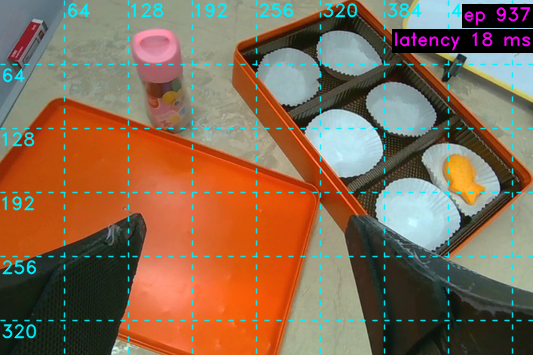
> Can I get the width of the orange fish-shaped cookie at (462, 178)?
0.037 meters
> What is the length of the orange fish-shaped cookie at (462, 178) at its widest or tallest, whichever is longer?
0.062 meters
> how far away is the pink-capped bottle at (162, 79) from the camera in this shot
0.320 meters
